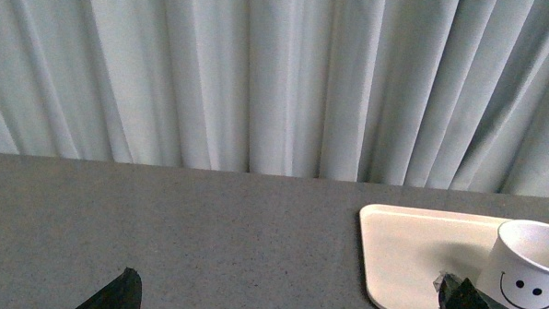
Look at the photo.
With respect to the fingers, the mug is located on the right.
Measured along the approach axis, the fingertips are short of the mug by 20.1cm.
